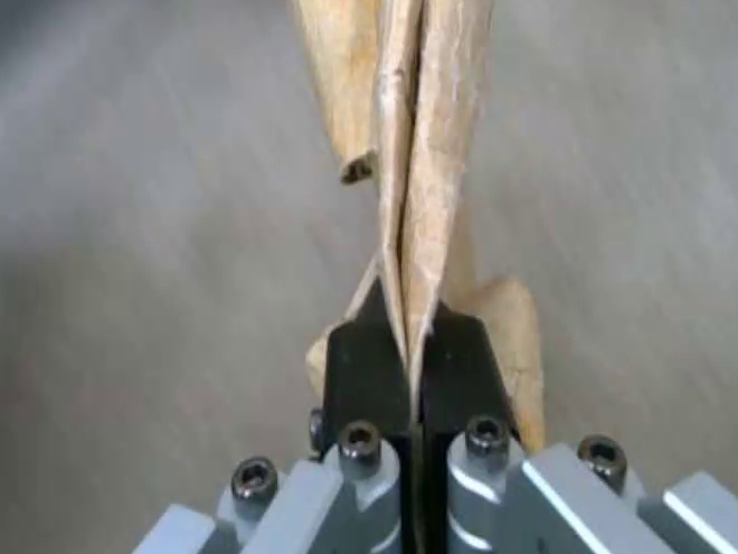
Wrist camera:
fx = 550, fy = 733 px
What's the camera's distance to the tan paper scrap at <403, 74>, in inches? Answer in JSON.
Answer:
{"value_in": 4.7}
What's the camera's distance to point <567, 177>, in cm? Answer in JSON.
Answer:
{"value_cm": 36.0}
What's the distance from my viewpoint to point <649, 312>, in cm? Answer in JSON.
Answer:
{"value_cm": 30.0}
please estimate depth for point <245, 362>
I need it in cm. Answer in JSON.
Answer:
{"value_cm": 34.3}
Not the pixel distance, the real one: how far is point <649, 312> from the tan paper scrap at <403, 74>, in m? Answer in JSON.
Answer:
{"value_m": 0.235}
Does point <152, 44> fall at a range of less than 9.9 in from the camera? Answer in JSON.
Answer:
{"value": false}
